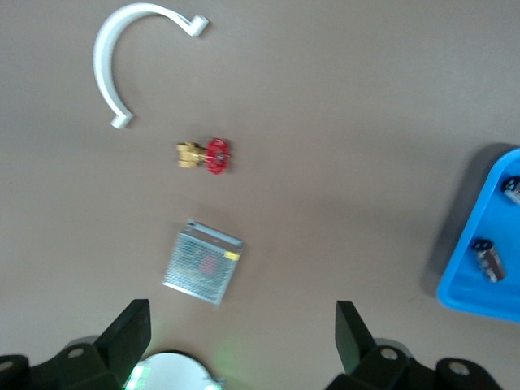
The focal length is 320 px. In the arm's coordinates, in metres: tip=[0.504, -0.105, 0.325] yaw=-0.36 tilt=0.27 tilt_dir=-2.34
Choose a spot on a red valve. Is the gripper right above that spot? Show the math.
Red valve: pixel (217, 153)
Where the gripper would land: (279, 167)
Error right in the image ~ -0.086 m
Error up in the image ~ 0.026 m
Image right, in the arm's axes = (cos(yaw), sin(yaw)) = (cos(-0.36), sin(-0.36)) = (0.936, -0.352)
Image up, in the arm's axes = (-sin(yaw), cos(yaw)) = (0.352, 0.936)
Move = error right * image right + error up * image up = -0.086 * (0.936, -0.352) + 0.026 * (0.352, 0.936) = (-0.071, 0.055) m
Target = tip + move = (0.504, -0.105) + (-0.071, 0.055) = (0.433, -0.050) m
Distance to move = sqrt((-0.071)**2 + 0.055**2) = 0.090 m
Lined up (within 0.02 m)? 0.090 >= 0.02, so no
